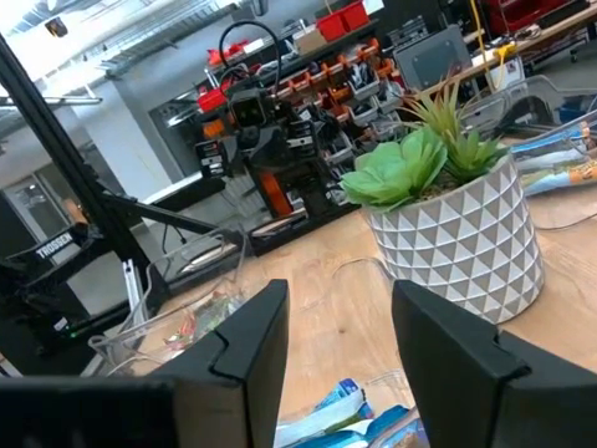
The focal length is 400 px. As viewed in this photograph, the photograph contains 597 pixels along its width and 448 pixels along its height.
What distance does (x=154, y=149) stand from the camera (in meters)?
5.06

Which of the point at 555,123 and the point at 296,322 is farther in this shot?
the point at 555,123

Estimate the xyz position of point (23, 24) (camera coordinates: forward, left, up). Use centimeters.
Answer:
(379.5, 261.2, 189.1)

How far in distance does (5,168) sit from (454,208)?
5361 mm

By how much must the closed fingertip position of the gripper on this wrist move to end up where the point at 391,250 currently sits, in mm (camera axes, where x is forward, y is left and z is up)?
(236, -68, -4)

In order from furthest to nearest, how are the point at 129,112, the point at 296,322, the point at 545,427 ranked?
1. the point at 129,112
2. the point at 296,322
3. the point at 545,427

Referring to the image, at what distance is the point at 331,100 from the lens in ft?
7.75

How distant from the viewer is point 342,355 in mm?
395

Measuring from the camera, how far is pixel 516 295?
32.0 cm

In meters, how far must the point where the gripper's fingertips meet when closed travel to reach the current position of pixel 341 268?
0.46

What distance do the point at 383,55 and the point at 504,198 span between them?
2.28 meters

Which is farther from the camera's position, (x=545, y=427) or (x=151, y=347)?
(x=151, y=347)

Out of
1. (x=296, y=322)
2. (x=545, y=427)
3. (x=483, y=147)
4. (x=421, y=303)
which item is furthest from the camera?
(x=296, y=322)

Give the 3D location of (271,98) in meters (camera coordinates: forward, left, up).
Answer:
(0.650, 0.043, 0.202)

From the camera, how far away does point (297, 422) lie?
0.962 feet

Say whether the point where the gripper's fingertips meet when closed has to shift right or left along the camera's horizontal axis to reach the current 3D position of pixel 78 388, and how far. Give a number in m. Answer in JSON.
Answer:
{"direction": "left", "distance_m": 0.030}

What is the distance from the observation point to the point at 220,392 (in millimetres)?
45

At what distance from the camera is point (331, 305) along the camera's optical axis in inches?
19.30

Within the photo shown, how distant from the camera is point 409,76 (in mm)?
2315

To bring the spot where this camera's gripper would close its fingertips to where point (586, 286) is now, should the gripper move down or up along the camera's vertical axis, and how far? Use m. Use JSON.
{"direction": "down", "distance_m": 0.032}

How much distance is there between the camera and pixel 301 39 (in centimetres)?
227.6

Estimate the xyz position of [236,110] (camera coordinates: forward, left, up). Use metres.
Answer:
(0.613, 0.094, 0.173)

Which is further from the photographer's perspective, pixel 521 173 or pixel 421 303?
pixel 521 173

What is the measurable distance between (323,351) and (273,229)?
0.42 m

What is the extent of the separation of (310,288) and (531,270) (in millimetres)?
296

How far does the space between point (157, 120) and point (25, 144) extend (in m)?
1.45

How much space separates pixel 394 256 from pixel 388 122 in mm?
2124
